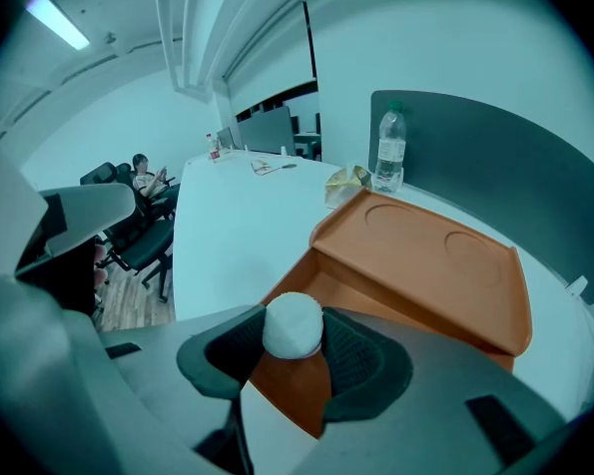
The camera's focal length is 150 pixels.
distance the lid seen at (433, 262) and the spot at pixel (188, 180)
No need to be exact. Reply in plain English. The estimated distance from the spot at pixel (188, 180) to the lid seen at (433, 262) is 1167 mm.
Which is closer to the camera if you compare the white ball seen at (293, 320) and the spot at pixel (395, 271)? Reply in plain English. Measured from the camera, the closer of the white ball seen at (293, 320) and the spot at pixel (395, 271) is the white ball seen at (293, 320).
is the lid seen at (433, 262) further away than 300 mm from cam No
How much distance separates the camera from the spot at pixel (188, 180)? No need to be exact. Reply in plain English. The range from the camera to the spot at pixel (188, 180) is 823 mm.
Find which of the spot at pixel (250, 105) and the spot at pixel (220, 221) lies farther from the camera. Reply in plain English. Comparing the spot at pixel (220, 221) and the spot at pixel (250, 105), the more distant object is the spot at pixel (250, 105).
Is the distance from the camera to the spot at pixel (249, 299) smaller than the distance from the camera to the spot at pixel (232, 182)? Yes
